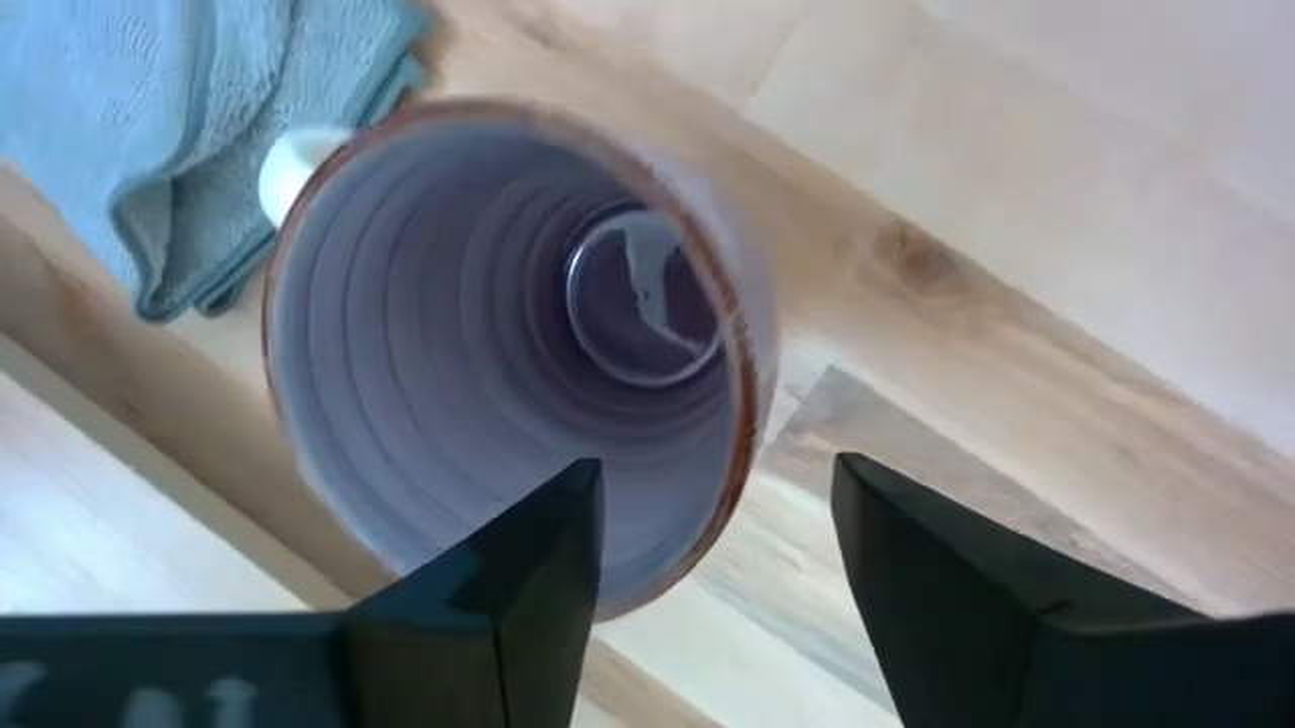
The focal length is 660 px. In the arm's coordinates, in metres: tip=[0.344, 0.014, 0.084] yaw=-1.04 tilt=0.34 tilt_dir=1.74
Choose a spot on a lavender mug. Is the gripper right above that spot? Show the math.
Lavender mug: pixel (523, 320)
Where the gripper would land: (714, 484)
Gap right in the picture ~ -0.064 m
Gap up in the picture ~ 0.018 m
Picture right, in the arm's axes = (cos(yaw), sin(yaw)) = (cos(-1.04), sin(-1.04)) = (0.506, -0.862)
Picture up, in the arm's axes = (-sin(yaw), cos(yaw)) = (0.862, 0.506)
Move = gap right * picture right + gap up * picture up = -0.064 * (0.506, -0.862) + 0.018 * (0.862, 0.506) = (-0.017, 0.064) m
New position = tip + move = (0.344, 0.014) + (-0.017, 0.064) = (0.327, 0.078) m
Length of the move = sqrt((-0.017)**2 + 0.064**2) = 0.066 m
Lined up (within 0.02 m)? 0.066 >= 0.02, so no
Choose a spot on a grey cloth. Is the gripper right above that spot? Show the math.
Grey cloth: pixel (154, 87)
Where the gripper would land: (714, 484)
Gap right in the picture ~ -0.191 m
Gap up in the picture ~ 0.084 m
Picture right, in the arm's axes = (cos(yaw), sin(yaw)) = (cos(-1.04), sin(-1.04)) = (0.506, -0.862)
Picture up, in the arm's axes = (-sin(yaw), cos(yaw)) = (0.862, 0.506)
Move = gap right * picture right + gap up * picture up = -0.191 * (0.506, -0.862) + 0.084 * (0.862, 0.506) = (-0.024, 0.207) m
New position = tip + move = (0.344, 0.014) + (-0.024, 0.207) = (0.320, 0.221) m
Length of the move = sqrt((-0.024)**2 + 0.207**2) = 0.208 m
Lined up (within 0.02 m)? 0.208 >= 0.02, so no
